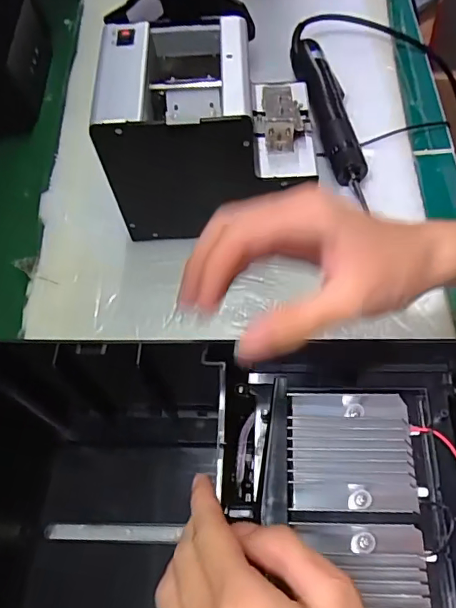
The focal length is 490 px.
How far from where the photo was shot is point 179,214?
473 mm

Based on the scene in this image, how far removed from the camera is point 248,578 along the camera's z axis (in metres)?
0.190

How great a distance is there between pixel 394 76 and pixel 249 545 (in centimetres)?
55.4

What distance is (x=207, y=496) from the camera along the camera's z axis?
234 mm

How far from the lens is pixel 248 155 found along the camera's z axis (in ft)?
1.347

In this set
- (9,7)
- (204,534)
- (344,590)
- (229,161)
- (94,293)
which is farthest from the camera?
(9,7)

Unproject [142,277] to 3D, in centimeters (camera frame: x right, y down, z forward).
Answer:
(-8.1, -2.3, 48.5)

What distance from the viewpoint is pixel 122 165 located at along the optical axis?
41.9 cm

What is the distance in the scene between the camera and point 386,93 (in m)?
0.583

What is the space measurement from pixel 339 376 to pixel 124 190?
25.3cm

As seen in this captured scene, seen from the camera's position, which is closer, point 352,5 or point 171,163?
point 171,163

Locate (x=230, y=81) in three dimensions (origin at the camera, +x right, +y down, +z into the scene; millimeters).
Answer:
(3, -180, 421)

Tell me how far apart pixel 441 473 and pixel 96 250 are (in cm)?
37.6

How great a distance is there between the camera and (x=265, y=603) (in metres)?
0.181

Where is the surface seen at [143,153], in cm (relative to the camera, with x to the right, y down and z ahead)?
(-6.6, -11.8, 40.7)

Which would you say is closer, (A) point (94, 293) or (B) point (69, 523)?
(B) point (69, 523)

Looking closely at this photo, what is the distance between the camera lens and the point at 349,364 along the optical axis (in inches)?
12.21

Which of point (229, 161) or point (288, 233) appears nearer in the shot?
point (288, 233)

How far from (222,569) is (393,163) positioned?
46.4 cm

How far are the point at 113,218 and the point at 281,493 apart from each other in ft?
1.185

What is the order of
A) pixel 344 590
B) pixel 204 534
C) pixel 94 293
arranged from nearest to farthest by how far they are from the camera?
pixel 344 590, pixel 204 534, pixel 94 293

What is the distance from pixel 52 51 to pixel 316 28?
1.179ft

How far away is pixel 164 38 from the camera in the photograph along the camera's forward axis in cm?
45.0
